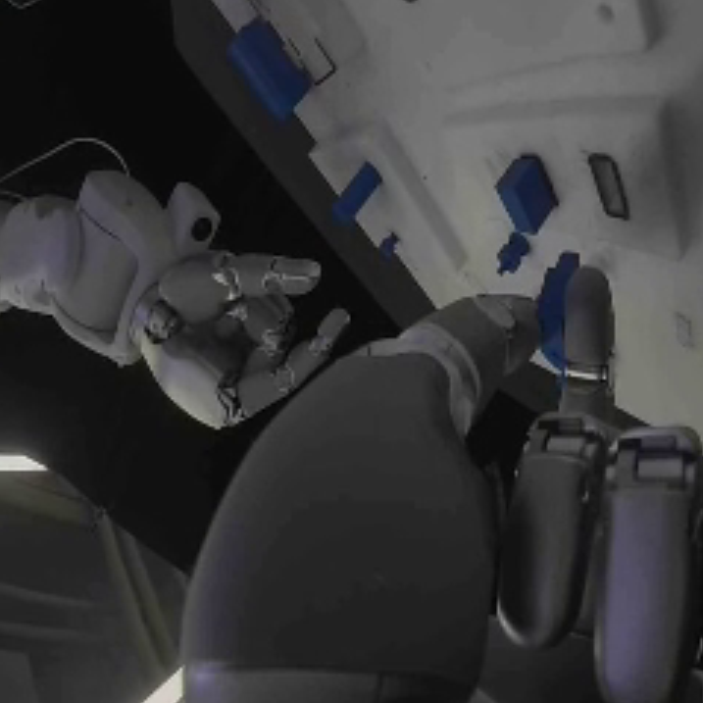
- What's the camera depth reading for the spot at pixel [410, 7]?
[A] 2.4 cm [B] 7.8 cm [C] 14.1 cm [D] 4.3 cm
- [C] 14.1 cm
- How far is the spot at pixel [627, 369] from me, looking through this camera?
[A] 39.3 cm [B] 20.4 cm
- [B] 20.4 cm
- Say how far the spot at pixel [410, 7] is from the spot at pixel [460, 125].
[A] 5.1 cm [B] 7.6 cm
- [A] 5.1 cm
- how far away is the spot at pixel [692, 292] from the camera in this shot
[A] 12.1 cm [B] 5.8 cm
- [A] 12.1 cm
- Which one is farther, camera-wise: the spot at pixel [598, 116] or the spot at pixel [242, 36]?
[A] the spot at pixel [598, 116] [B] the spot at pixel [242, 36]
- [B] the spot at pixel [242, 36]
- In this picture, how far from the camera is the spot at pixel [460, 125]?
[A] 24.5 cm [B] 35.0 cm [C] 17.2 cm
- [C] 17.2 cm
